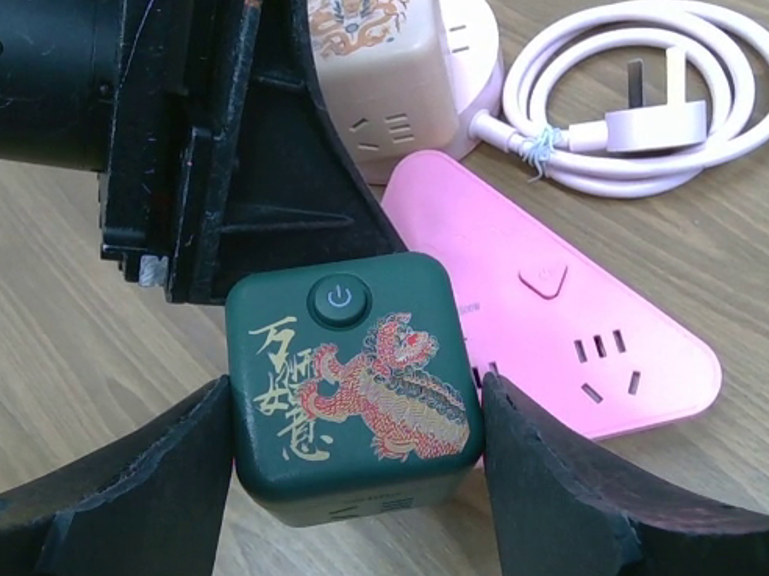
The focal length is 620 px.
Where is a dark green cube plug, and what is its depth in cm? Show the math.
Pixel: (358, 417)
Edge pixels: (235, 406), (470, 372)
Span in pixels = √((470 − 235)² + (406 − 372)²) = 237 px
Physical span ≈ 5.4 cm
Distance = focal length × physical span / span in pixels = 620 × 5.4 / 237 = 14.1 cm
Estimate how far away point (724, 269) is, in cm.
23.4
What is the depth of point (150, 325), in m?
0.299
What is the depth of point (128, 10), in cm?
13.2
